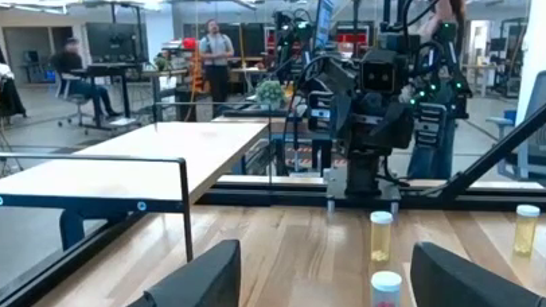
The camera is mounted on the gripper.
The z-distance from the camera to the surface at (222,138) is 61 cm.
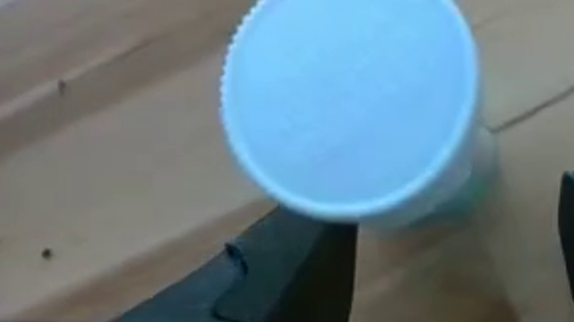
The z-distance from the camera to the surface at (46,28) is 16 cm.
